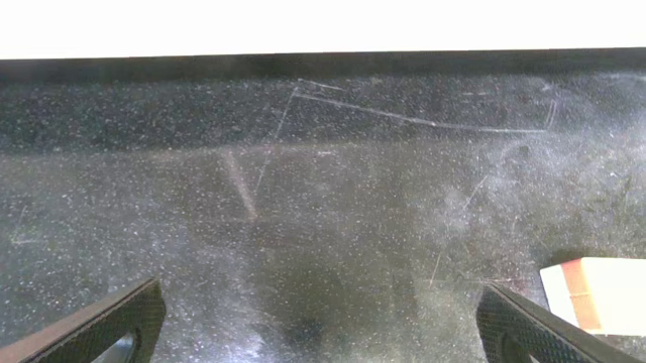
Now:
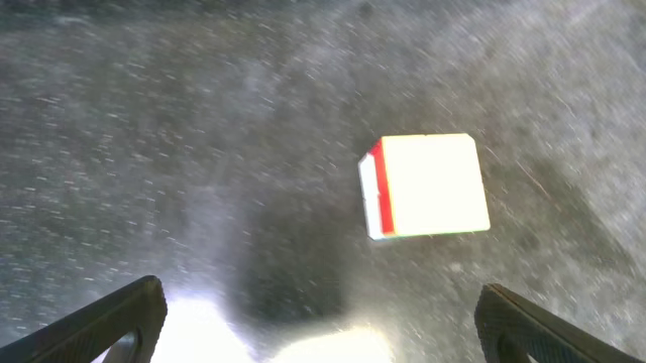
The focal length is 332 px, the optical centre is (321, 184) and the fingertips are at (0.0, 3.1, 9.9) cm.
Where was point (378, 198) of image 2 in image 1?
[570, 298]
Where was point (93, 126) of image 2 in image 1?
[345, 228]
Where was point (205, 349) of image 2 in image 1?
out of view
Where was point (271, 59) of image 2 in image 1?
[461, 185]
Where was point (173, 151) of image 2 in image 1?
[400, 250]
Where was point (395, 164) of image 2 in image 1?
[593, 276]
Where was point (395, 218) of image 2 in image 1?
[601, 317]
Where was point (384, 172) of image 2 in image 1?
[581, 281]
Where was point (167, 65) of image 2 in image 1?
[391, 186]
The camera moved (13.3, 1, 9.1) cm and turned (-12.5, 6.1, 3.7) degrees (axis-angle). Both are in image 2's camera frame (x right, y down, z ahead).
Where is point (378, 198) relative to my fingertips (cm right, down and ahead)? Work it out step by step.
Match in image 1: (570, 298)
Lens distortion: small
Without the rotation = (570, 298) rotated by (12.5, -6.1, -3.7) degrees = (514, 203)
Shift in x = 514 - 378 = 136 px
Pixels from centre = 514 - 321 = 193 px
Depth = (focal length · move right - pixels from centre · move ahead) / shift = (332 · 13.3 - 193 · 9.1) / 136 = (4415.6 - 1756.3) / 136 = 2659.3 / 136 = 19.6 cm
Right of the camera = (x - centre x) · depth / focal length = (378 - 321) · 19.6 / 332 = 3.4 cm
Down from the camera = (y - centre y) · depth / focal length = (198 - 184) · 19.6 / 332 = 0.8 cm
Offset = (right, down, depth) - fingertips = (3.4, 0.8, 19.6) - (0.0, 3.1, 9.9) = (3.4, -2.3, 9.7) cm
Between the fingers? no
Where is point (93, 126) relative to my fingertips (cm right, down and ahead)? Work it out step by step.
Match in image 1: (345, 228)
Lens distortion: small
Without the rotation = (345, 228) rotated by (12.5, -6.1, -3.7) degrees = (310, 155)
Shift in x = 310 - 93 = 217 px
Pixels from centre = 310 - 321 = -11 px
Depth = (focal length · move right - pixels from centre · move ahead) / shift = (332 · 13.3 - (-11) · 9.1) / 217 = (4415.6 - (-100.1)) / 217 = 4515.7 / 217 = 20.8 cm
Right of the camera = (x - centre x) · depth / focal length = (93 - 321) · 20.8 / 332 = -14.3 cm
Down from the camera = (y - centre y) · depth / focal length = (126 - 184) · 20.8 / 332 = -3.6 cm
Offset = (right, down, depth) - fingertips = (-14.3, -3.6, 20.8) - (0.0, 3.1, 9.9) = (-14.3, -6.7, 10.9) cm
Between the fingers? no
